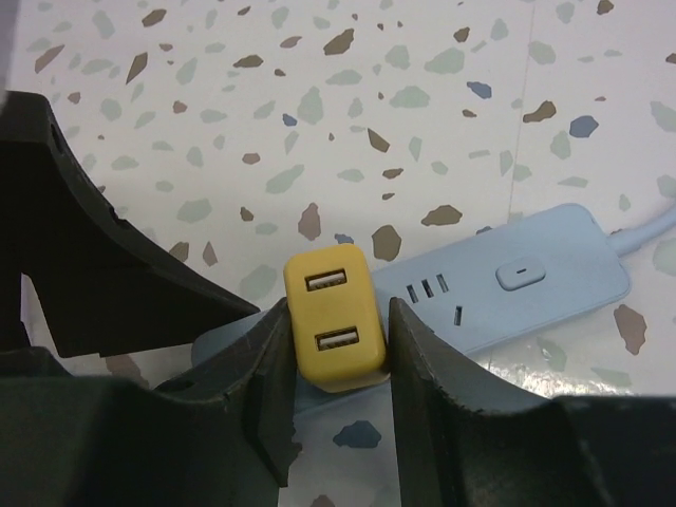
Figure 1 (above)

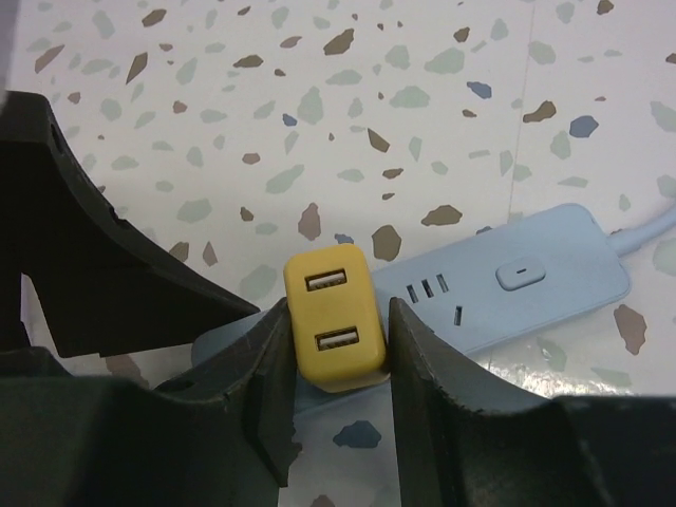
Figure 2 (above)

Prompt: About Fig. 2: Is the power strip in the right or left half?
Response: right

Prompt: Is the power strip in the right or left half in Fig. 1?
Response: right

